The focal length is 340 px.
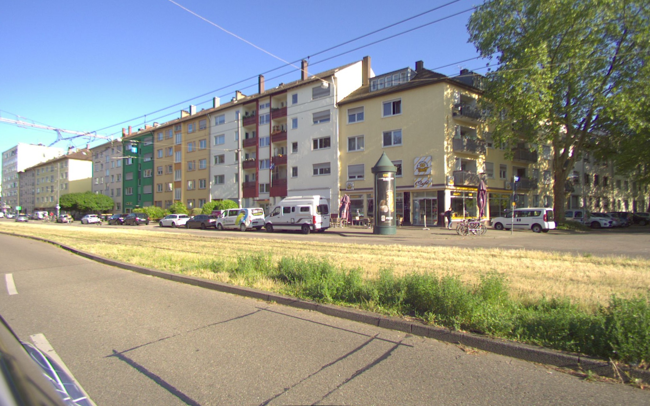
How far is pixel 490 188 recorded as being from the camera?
3265cm

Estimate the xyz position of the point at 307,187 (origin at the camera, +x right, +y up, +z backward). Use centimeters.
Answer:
(-133, 152, -3731)

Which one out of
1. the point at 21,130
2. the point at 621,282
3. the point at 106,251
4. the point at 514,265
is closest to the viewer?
the point at 621,282

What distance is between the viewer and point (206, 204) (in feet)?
160

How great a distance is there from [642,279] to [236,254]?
10244 mm

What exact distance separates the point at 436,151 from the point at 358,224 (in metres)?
10.1

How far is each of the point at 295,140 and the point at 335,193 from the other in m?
8.26

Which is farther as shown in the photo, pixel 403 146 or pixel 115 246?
pixel 403 146

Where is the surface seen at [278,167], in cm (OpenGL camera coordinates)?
(-500, 392, -4027)

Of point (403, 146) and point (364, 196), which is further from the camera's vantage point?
point (364, 196)

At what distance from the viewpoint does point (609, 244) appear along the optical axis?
50.0 feet

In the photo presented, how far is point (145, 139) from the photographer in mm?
60841

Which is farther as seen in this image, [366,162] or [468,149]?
[366,162]

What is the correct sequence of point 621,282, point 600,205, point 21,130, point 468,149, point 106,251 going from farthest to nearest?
point 600,205 → point 468,149 → point 21,130 → point 106,251 → point 621,282

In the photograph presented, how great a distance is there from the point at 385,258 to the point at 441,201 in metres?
20.9

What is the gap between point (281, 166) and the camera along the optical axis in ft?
133

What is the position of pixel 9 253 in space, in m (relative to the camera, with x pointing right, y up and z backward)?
(-12.86, -2.06, -13.99)

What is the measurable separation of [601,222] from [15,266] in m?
41.9

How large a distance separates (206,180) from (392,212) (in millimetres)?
34427

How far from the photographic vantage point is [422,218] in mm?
32434

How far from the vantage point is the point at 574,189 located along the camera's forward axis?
136 feet

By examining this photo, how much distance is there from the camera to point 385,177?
865 inches

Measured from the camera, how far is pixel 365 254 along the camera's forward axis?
11.3m
